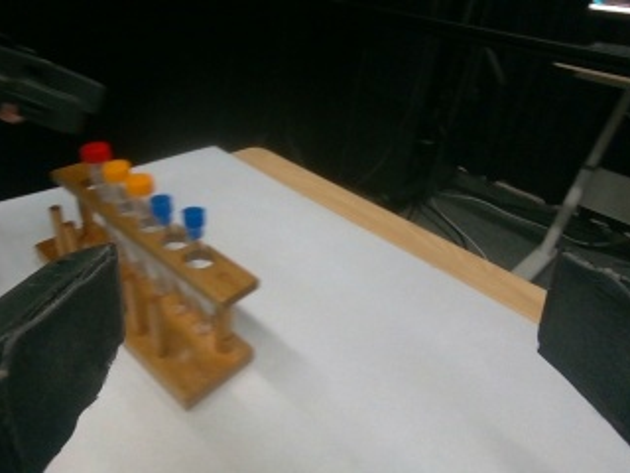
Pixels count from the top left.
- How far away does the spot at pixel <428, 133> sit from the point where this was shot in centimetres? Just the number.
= 170.0
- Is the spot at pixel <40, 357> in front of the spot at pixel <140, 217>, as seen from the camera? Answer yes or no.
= yes
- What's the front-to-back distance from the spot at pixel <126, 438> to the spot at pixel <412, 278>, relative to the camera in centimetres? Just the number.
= 19.0
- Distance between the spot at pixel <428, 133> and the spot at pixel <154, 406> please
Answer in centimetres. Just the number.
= 159.8
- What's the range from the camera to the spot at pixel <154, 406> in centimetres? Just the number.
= 29.6
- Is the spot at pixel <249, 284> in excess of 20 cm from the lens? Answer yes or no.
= yes
